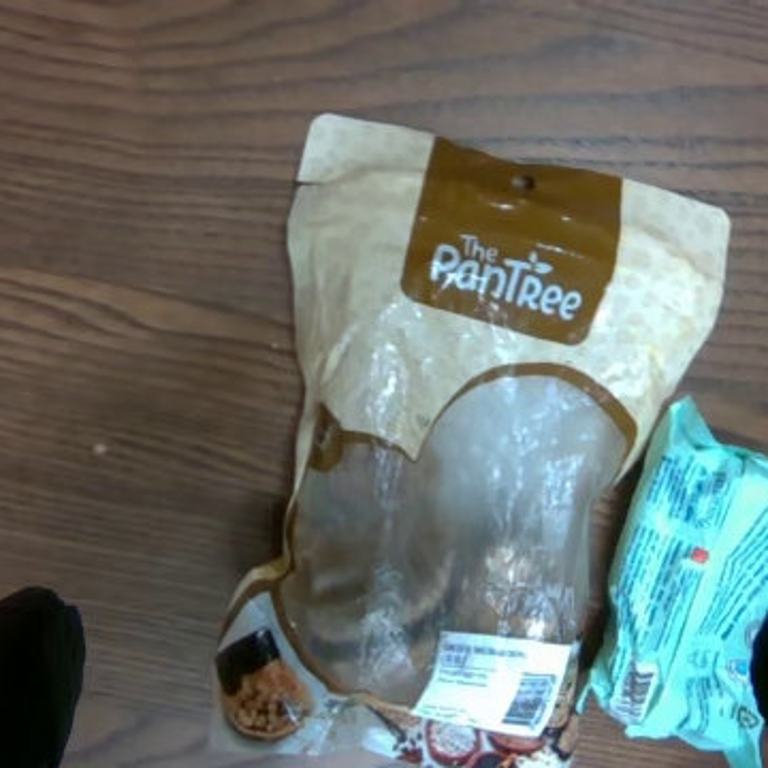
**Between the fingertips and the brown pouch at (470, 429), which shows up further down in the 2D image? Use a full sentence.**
In the 2D image, the fingertips appear further down.

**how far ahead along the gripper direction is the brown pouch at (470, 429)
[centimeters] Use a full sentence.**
The remaining forward travel before the fingers are even with the brown pouch at (470, 429) is 13.3 cm.

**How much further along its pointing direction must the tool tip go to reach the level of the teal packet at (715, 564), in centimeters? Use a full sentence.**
The forward distance from the fingertips along the gripper's axis to the teal packet at (715, 564) is 11.8 cm.

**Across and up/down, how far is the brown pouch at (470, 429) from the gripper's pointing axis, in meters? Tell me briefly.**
You'd move 0.021 m to the right and 0.045 m down.

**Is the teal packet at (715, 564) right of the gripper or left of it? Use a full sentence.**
Relative to my fingers, the teal packet at (715, 564) is on my right.

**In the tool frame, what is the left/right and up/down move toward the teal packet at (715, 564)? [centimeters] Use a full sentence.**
Move the gripper 10.7 cm to the right and 9.0 cm down.

